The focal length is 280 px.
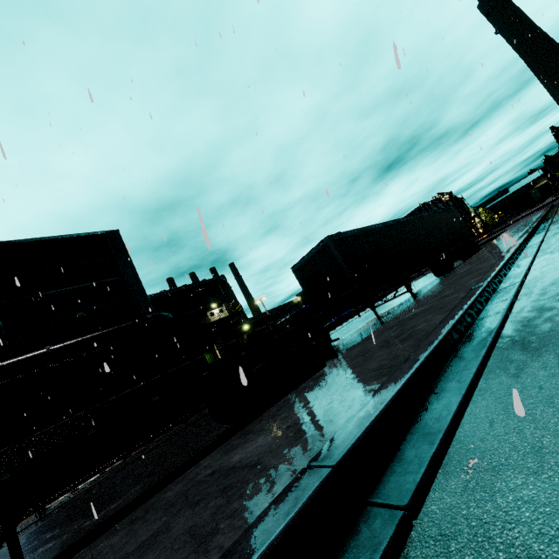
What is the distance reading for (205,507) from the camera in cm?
231

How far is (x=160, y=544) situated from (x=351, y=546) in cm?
157

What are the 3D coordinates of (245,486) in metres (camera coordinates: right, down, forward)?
(-0.28, 1.69, 2.29)

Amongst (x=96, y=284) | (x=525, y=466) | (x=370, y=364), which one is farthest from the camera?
(x=96, y=284)

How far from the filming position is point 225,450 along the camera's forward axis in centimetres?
371

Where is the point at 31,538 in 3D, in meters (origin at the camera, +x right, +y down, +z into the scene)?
(-5.70, 5.96, 6.43)

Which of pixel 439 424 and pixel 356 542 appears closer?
pixel 356 542

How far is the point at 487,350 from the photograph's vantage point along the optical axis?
2867mm

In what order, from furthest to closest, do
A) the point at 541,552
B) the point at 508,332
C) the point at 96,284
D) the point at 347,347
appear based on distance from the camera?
the point at 96,284 → the point at 347,347 → the point at 508,332 → the point at 541,552

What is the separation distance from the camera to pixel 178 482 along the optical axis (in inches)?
135

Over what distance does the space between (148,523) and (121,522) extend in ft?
2.57

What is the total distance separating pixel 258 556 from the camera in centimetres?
137

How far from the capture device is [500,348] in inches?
114

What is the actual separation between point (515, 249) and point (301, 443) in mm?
8472

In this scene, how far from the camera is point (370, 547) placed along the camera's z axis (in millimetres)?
1358

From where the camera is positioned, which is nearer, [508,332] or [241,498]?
[241,498]

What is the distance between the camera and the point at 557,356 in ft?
7.22

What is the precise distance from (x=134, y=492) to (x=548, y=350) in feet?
26.8

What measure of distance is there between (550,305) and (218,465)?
4.31 metres

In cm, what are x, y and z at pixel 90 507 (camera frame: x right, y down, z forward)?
(-466, 561, 689)

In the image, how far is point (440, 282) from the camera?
1015cm

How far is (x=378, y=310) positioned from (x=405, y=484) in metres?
17.5

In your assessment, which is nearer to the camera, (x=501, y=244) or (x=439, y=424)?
(x=439, y=424)
